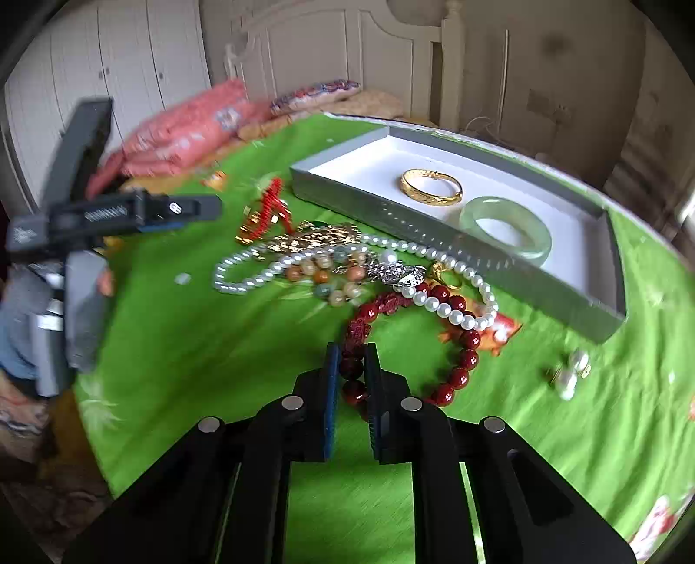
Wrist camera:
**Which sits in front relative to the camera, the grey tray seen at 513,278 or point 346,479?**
That would be point 346,479.

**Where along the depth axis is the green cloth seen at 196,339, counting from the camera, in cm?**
It's about 14.8 cm away.

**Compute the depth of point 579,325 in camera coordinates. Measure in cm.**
The depth is 12.5 cm.

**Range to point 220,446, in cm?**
It's 5.7 cm away.

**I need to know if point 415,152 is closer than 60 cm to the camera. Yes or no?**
Yes.

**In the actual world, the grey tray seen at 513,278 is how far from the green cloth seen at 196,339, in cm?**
Somewhere around 20.4 cm.

